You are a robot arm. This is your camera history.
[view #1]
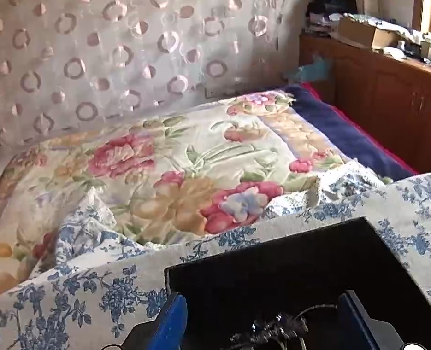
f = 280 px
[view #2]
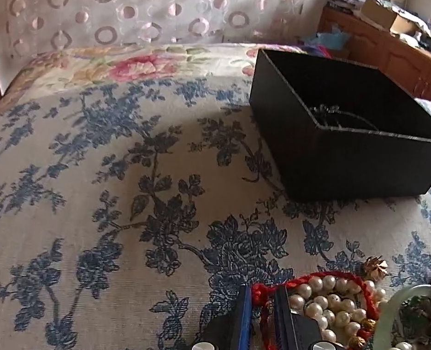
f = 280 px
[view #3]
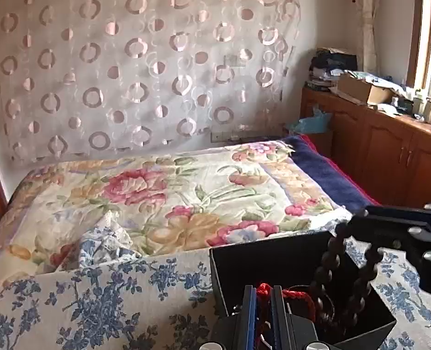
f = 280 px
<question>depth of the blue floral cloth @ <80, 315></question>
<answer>249 millimetres</answer>
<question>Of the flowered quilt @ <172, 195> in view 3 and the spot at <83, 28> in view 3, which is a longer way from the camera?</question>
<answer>the spot at <83, 28> in view 3</answer>
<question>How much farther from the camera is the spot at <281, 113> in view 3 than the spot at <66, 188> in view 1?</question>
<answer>1290 millimetres</answer>
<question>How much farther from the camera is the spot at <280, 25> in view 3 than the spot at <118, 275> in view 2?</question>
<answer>1785 millimetres</answer>
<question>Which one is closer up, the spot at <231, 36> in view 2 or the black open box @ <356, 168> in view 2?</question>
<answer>the black open box @ <356, 168> in view 2</answer>
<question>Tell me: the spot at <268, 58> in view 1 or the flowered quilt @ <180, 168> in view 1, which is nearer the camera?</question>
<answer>the flowered quilt @ <180, 168> in view 1</answer>
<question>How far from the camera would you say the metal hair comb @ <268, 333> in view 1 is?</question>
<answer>143 millimetres</answer>
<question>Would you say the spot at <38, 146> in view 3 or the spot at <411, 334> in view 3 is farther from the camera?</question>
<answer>the spot at <38, 146> in view 3</answer>
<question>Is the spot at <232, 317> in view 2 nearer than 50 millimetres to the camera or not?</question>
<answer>nope</answer>
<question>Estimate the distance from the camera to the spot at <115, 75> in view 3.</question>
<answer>1806 millimetres</answer>
